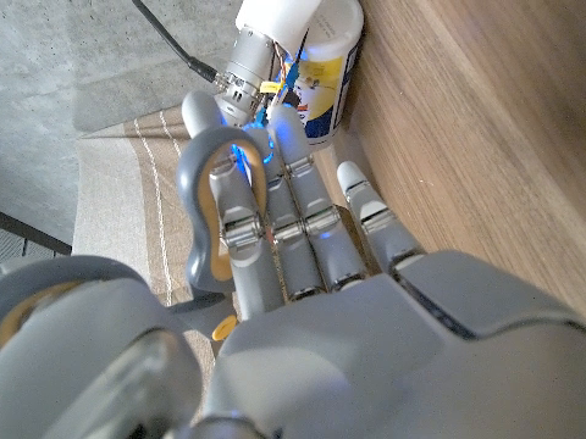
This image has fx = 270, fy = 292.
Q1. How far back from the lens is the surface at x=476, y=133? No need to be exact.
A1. 23 cm.

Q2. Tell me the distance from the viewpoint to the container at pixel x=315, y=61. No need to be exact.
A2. 32 cm.

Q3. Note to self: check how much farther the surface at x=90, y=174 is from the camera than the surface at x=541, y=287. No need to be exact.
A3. 76 cm.

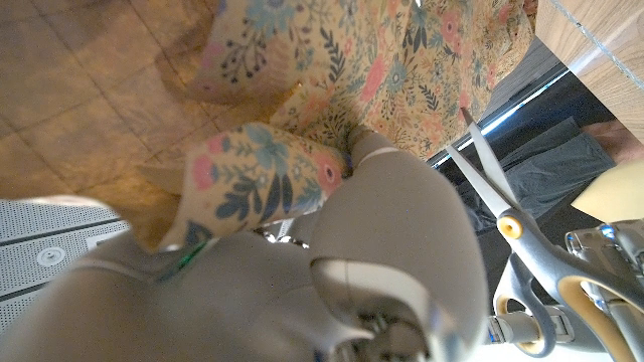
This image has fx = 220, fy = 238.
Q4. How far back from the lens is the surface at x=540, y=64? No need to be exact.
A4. 135 cm.

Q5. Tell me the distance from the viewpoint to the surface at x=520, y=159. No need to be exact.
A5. 110 cm.

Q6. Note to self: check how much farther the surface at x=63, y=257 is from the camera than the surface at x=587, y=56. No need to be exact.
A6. 55 cm.

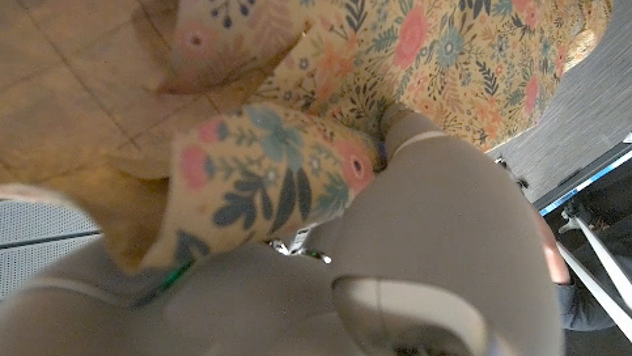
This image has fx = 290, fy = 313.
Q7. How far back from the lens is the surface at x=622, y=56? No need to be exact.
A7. 124 cm.

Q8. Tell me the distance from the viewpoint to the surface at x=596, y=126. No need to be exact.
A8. 136 cm.

